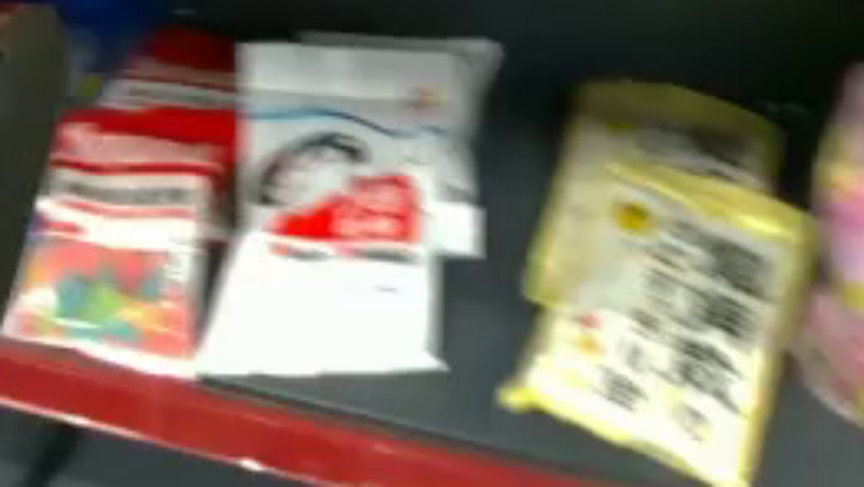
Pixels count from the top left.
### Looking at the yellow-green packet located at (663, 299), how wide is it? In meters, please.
0.123 meters

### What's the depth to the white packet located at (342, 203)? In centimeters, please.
66.7 centimeters

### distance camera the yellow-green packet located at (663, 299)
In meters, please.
0.636 meters

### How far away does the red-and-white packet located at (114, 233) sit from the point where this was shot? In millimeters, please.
672 millimeters

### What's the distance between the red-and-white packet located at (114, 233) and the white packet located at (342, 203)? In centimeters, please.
14.2 centimeters

